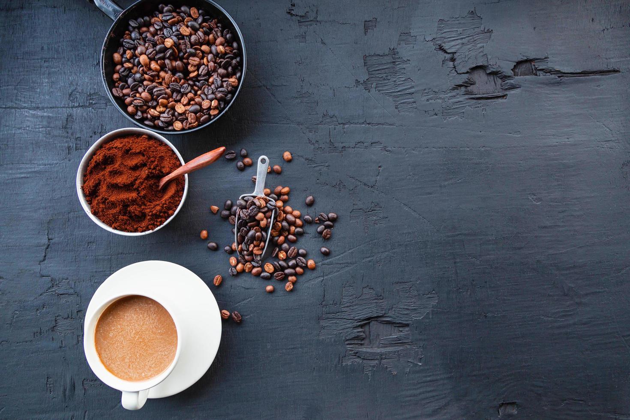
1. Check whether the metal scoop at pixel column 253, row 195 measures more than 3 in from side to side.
no
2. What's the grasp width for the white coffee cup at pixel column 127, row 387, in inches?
Close to 3.6 in.
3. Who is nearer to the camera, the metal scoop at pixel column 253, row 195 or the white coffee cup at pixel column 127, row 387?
It's the white coffee cup.
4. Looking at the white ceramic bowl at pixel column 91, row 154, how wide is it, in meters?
0.121 m
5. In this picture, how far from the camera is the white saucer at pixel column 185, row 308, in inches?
20.9 in from the camera.
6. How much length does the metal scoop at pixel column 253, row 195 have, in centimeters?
It's 11.9 cm long.
